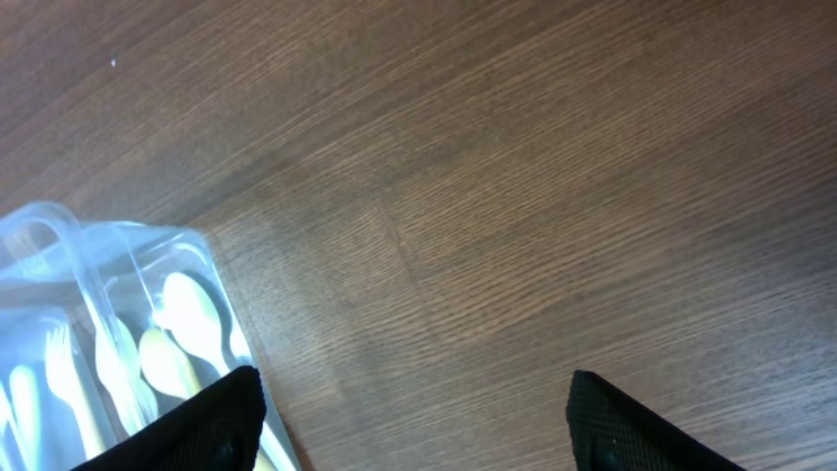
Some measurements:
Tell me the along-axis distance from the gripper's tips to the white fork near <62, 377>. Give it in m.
0.168 m

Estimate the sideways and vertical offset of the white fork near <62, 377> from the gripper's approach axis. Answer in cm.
26.5 cm to the left, 15.8 cm down

